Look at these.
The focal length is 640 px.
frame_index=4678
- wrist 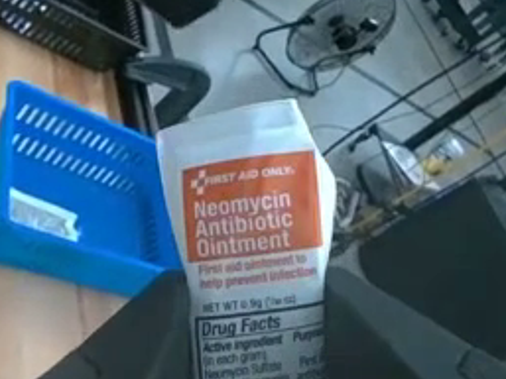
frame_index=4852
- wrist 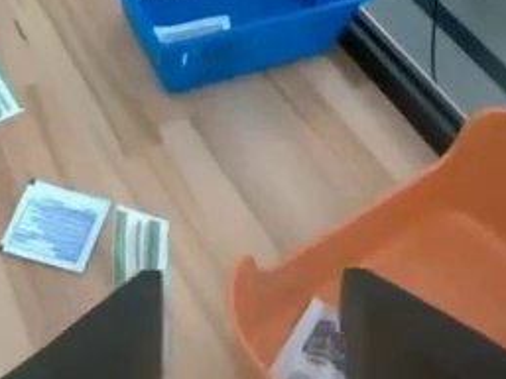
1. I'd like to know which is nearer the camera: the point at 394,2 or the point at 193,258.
point at 193,258
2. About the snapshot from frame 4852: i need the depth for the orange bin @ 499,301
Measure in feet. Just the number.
1.2
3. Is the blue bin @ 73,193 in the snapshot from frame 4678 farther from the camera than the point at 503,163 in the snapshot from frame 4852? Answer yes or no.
Yes
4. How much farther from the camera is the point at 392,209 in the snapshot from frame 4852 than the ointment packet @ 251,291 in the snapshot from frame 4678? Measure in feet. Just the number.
0.8
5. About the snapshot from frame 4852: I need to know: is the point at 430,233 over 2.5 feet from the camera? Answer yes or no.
No
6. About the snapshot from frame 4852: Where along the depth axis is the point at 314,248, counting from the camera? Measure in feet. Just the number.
1.0
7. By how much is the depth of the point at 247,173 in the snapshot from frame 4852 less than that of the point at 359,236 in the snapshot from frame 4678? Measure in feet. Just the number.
7.3
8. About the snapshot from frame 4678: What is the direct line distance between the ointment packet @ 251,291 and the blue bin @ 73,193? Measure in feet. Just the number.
1.2
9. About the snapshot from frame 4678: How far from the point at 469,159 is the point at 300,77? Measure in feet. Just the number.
3.0
